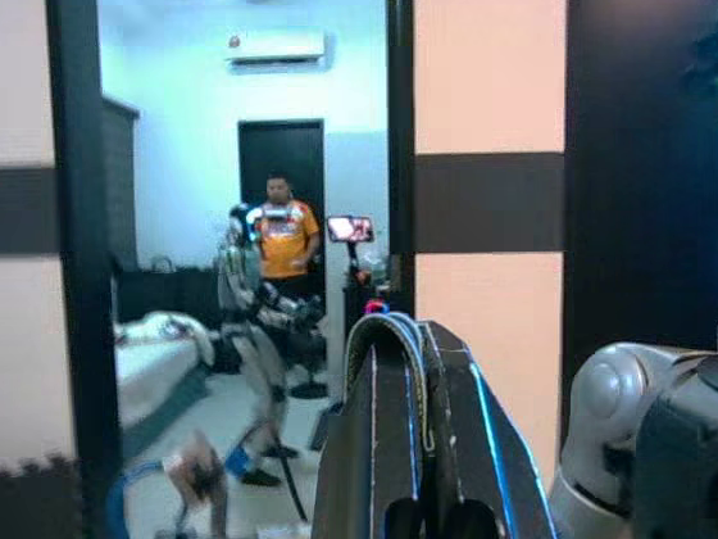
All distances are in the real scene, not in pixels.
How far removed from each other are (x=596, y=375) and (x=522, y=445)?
9.73 inches

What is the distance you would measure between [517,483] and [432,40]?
2.992 feet

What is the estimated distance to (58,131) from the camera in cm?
94.8

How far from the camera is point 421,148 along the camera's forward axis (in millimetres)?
888

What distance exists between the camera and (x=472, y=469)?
0.07 m

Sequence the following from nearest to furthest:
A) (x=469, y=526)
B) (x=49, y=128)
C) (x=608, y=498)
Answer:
(x=469, y=526) → (x=608, y=498) → (x=49, y=128)

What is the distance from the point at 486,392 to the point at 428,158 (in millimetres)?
847

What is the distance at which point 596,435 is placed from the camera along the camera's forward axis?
28.5 cm

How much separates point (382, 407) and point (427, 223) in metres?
0.84

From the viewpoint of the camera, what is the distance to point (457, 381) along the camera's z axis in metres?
0.08

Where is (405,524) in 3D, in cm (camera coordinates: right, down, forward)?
(0.6, 3.2, 6.6)

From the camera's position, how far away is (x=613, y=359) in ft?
0.95

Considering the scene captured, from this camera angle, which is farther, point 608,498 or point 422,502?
point 608,498

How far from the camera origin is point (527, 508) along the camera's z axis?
2.55 inches

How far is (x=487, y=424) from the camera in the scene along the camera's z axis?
75 millimetres

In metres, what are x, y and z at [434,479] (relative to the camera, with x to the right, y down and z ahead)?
(0.010, 0.029, 0.073)

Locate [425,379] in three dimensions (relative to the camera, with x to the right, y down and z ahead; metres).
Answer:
(0.011, 0.018, 0.084)

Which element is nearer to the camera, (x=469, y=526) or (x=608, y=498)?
(x=469, y=526)

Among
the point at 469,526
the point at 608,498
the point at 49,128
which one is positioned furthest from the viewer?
the point at 49,128

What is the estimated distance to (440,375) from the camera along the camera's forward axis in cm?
8.4

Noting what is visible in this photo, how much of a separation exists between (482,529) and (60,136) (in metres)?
1.08

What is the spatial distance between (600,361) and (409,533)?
264mm
